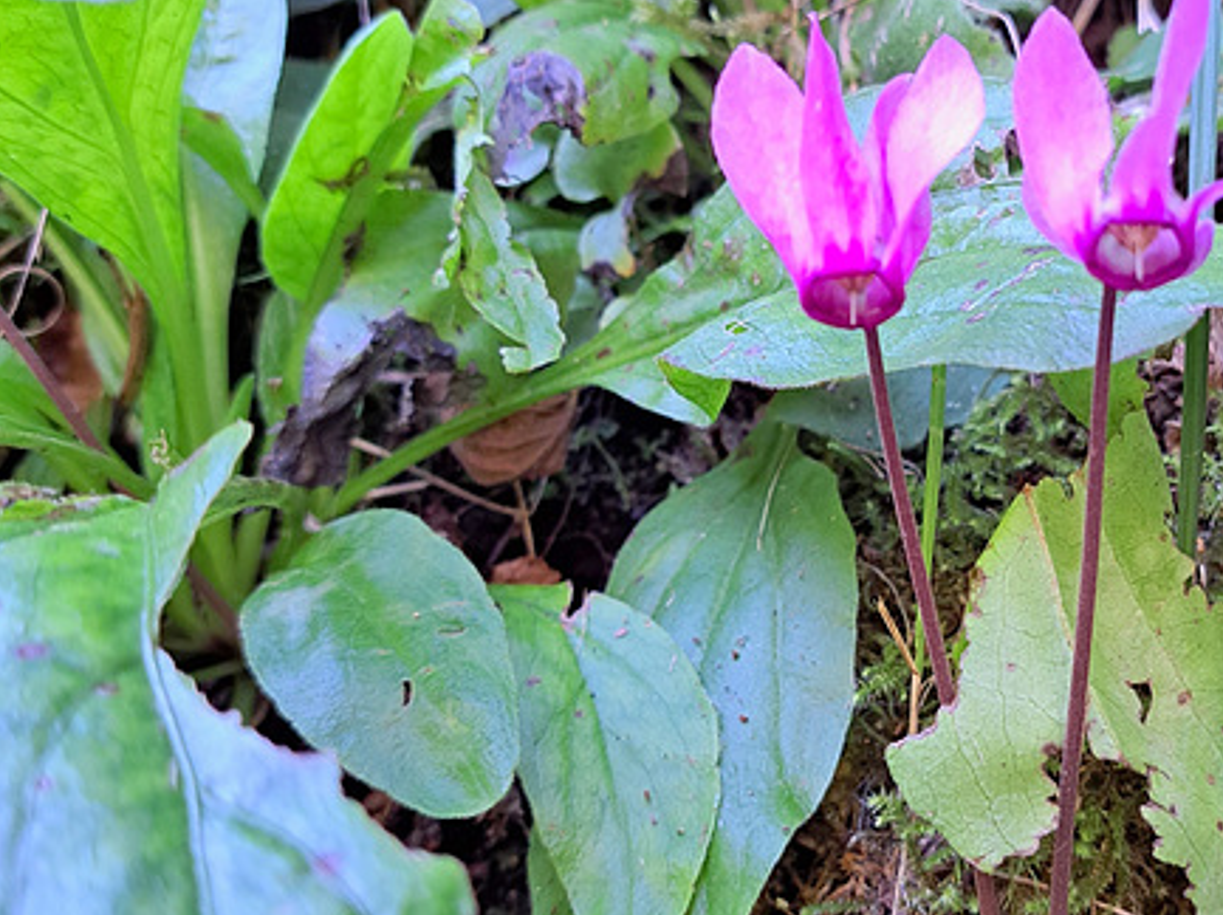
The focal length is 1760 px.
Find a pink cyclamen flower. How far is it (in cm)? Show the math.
Pixel: (1139, 173)
Opposite edges: (1054, 9), (1170, 278)
Size in pixels = √((1170 - 1054)² + (278 - 9)²) = 293 px
Physical size ≈ 2.6 cm
Depth = focal length · physical size / size in pixels = 1760 · 2.6 / 293 = 15.6 cm
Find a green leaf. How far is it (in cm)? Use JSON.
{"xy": [1001, 317], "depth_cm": 19.6}
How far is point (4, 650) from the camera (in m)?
0.17
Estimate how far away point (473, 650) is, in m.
0.22
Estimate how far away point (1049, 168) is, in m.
0.16
